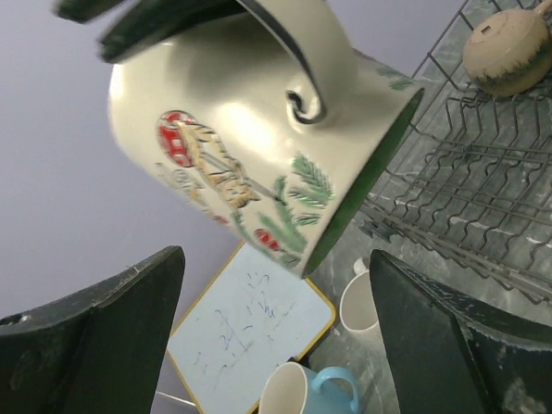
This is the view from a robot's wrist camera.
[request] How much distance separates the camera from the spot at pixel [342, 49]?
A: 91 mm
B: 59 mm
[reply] A: 91 mm
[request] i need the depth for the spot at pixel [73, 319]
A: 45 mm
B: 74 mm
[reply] B: 74 mm
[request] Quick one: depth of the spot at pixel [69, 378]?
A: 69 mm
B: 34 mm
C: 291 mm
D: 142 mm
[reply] A: 69 mm
